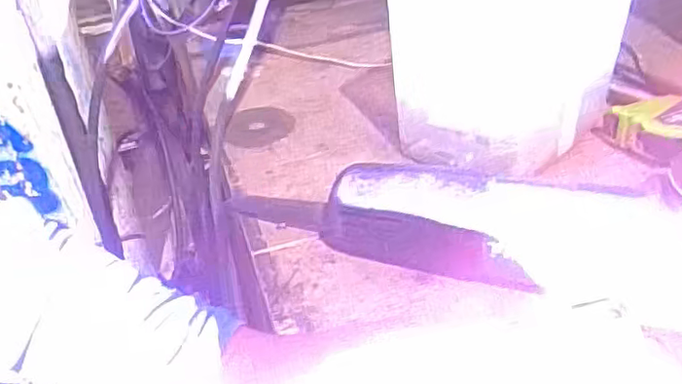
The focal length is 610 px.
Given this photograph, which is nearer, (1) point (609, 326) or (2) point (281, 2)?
(1) point (609, 326)

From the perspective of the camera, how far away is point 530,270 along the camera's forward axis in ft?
1.207

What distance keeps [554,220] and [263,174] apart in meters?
0.245

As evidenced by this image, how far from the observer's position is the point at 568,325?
0.365 m

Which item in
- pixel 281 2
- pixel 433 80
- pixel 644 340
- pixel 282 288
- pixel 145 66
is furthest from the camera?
pixel 145 66

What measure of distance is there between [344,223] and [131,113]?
760 millimetres

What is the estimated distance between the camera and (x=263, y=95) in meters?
0.634

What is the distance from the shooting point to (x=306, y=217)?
0.436 meters

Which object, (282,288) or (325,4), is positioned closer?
(282,288)

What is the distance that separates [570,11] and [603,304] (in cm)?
24.9

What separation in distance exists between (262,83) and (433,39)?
9.08 inches

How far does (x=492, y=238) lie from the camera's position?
0.358m

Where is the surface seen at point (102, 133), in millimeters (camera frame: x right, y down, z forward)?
(-342, -84, 865)

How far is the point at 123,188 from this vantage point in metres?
0.911

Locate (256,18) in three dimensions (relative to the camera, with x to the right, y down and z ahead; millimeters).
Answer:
(-77, -158, 553)

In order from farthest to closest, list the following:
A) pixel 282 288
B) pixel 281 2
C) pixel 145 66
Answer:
pixel 145 66 > pixel 281 2 > pixel 282 288

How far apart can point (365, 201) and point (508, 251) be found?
90mm

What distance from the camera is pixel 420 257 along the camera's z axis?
1.315ft

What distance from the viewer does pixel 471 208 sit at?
360 mm

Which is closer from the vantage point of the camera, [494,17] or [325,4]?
[494,17]

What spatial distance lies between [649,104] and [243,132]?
1.129ft

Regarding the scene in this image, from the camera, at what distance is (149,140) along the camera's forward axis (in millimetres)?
1103

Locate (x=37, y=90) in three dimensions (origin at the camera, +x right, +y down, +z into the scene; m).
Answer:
(-0.366, -0.123, 0.723)
